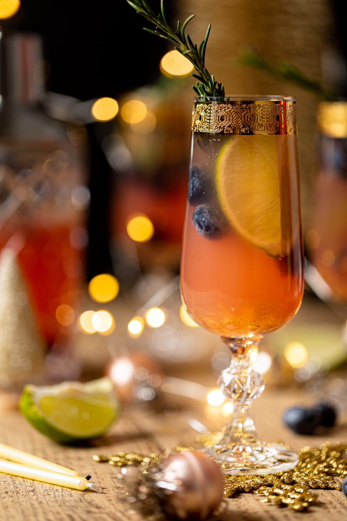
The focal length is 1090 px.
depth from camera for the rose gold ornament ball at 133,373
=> around 665 millimeters
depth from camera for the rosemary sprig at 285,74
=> around 635 millimeters
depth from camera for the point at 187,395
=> around 680 millimeters
